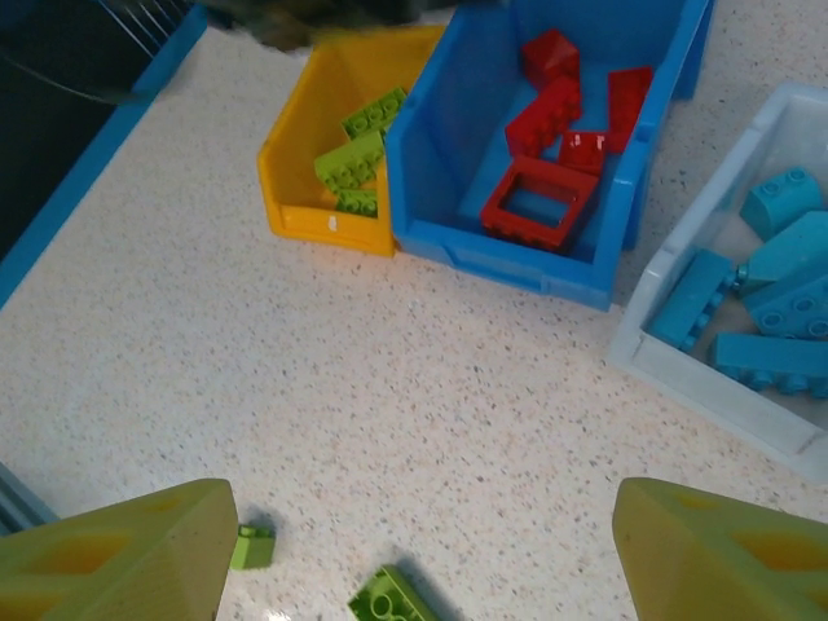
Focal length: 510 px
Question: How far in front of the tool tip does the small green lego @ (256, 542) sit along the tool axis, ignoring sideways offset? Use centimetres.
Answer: 16

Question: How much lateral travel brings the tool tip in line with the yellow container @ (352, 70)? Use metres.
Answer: left 0.06

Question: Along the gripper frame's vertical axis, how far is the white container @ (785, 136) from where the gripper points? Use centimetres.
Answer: up 4

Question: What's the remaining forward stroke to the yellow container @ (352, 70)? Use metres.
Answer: 0.44

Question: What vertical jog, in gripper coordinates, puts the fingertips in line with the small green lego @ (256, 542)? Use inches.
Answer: down 8

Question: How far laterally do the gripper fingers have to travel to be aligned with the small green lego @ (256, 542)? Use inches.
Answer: left 4

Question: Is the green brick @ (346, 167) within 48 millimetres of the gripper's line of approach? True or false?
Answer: False.

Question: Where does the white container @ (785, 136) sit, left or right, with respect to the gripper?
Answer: right

